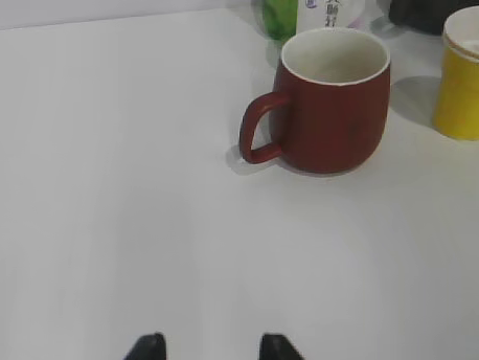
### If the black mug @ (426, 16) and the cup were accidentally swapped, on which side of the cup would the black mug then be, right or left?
Left.

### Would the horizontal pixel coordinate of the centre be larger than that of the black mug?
No.

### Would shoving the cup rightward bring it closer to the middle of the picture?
No.

